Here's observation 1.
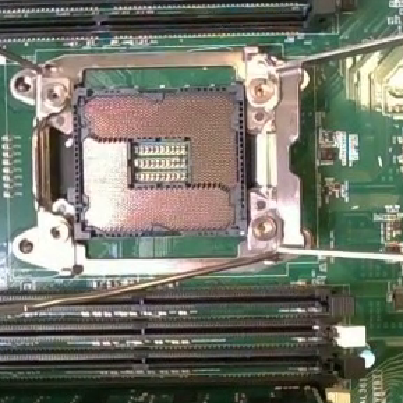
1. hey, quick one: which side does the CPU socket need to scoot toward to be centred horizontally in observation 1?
right
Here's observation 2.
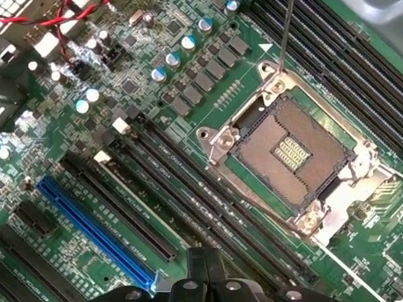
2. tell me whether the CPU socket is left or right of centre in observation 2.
right
